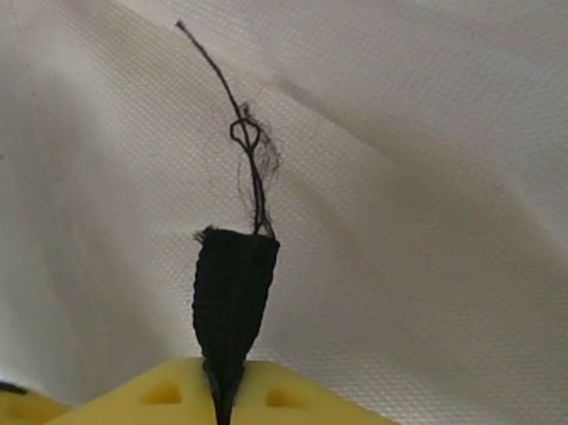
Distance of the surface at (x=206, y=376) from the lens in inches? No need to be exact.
roughly 3 inches
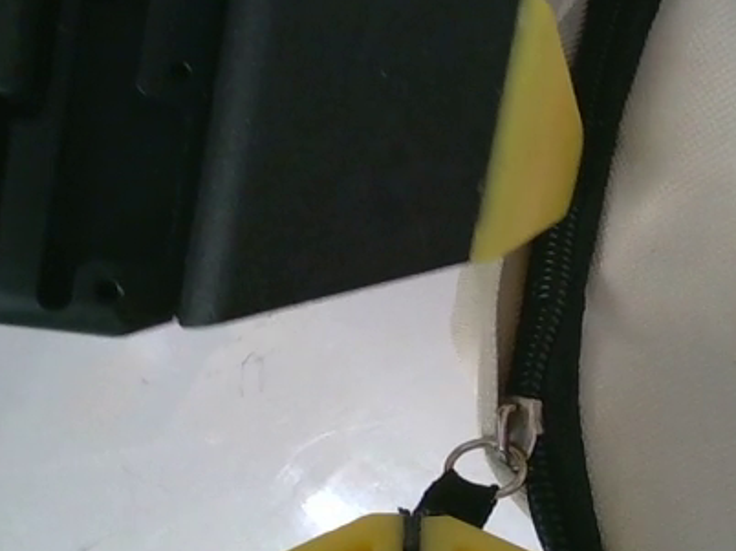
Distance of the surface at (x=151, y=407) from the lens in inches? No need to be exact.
roughly 11 inches
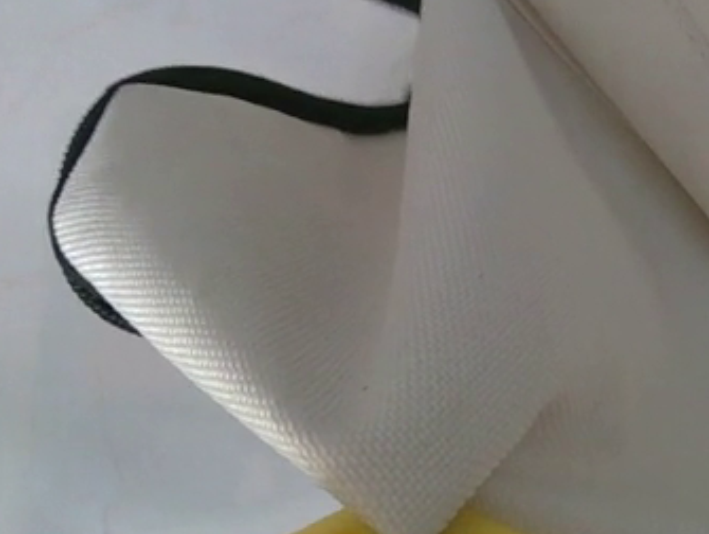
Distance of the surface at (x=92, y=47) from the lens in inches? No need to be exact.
roughly 21 inches
